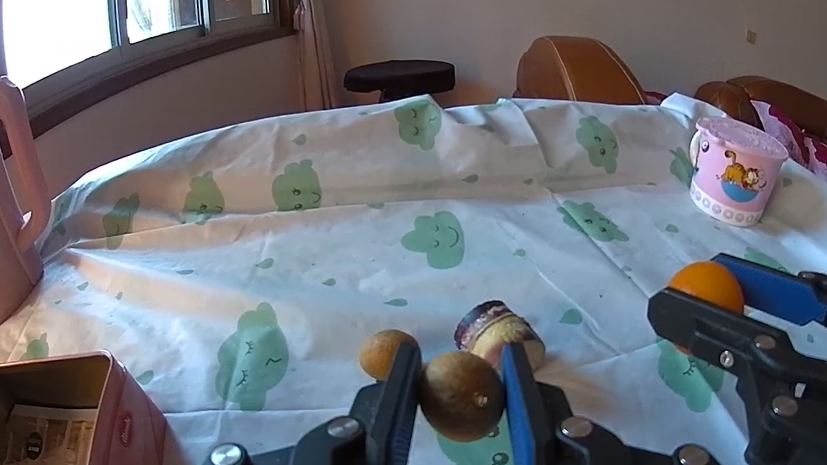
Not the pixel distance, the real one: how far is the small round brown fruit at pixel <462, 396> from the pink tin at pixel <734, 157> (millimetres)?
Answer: 325mm
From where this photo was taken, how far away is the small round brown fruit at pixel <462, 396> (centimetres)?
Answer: 10.0cm
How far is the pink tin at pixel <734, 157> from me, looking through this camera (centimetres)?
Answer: 27.5cm
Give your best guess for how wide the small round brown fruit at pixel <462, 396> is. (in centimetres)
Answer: 2.3cm
